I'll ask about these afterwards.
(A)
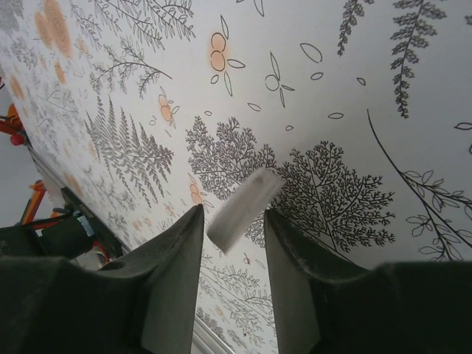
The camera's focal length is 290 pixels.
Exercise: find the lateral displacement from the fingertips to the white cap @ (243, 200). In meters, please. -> 0.005 metres to the right
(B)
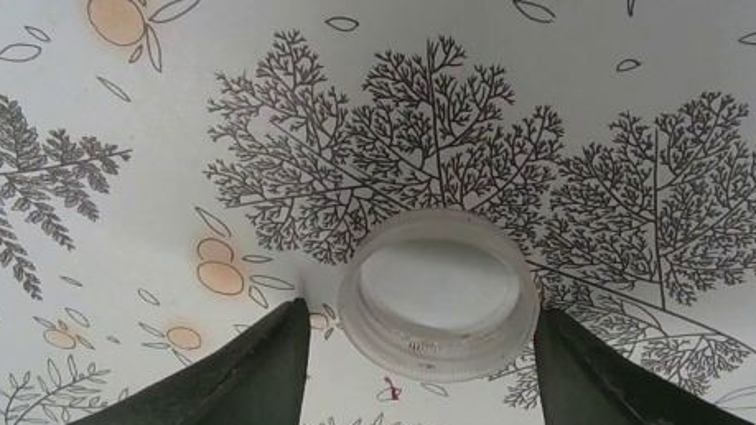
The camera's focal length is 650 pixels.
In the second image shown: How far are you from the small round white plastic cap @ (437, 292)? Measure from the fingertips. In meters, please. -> 0.009 metres
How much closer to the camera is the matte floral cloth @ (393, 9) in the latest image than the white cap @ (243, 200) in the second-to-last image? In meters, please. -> 0.022 metres
